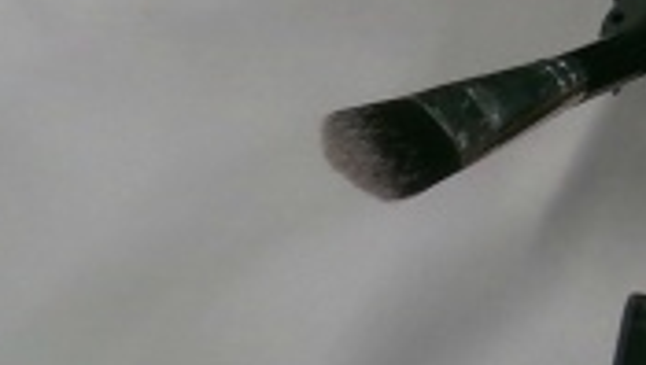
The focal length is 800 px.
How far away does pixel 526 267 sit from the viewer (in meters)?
0.239

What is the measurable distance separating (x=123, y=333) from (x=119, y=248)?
0.086 ft

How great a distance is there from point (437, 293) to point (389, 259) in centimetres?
1.6

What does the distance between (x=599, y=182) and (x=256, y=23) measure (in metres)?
0.122

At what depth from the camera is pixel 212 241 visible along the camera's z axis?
218mm

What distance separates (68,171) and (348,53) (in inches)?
4.29

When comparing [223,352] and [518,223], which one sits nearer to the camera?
[223,352]

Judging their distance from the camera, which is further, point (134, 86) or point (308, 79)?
point (308, 79)

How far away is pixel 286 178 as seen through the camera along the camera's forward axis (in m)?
0.240

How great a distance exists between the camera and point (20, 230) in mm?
204

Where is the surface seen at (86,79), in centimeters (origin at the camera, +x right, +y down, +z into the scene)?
(-7.4, -3.3, 24.6)

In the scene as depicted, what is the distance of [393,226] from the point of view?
238 millimetres

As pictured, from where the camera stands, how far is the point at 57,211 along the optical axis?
210 mm

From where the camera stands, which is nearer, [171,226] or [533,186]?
[171,226]

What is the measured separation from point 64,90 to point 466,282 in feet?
0.431

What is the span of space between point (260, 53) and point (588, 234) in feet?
0.381

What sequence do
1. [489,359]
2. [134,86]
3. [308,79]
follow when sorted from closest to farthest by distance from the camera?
[489,359] → [134,86] → [308,79]

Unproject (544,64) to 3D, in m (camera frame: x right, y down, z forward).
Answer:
(0.044, -0.023, 0.180)

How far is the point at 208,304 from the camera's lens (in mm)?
204

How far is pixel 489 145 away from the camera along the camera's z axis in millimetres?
161

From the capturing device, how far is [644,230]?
0.261 m

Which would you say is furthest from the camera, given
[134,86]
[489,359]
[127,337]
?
[134,86]

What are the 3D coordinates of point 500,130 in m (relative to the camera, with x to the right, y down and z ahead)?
(0.032, -0.009, 0.163)
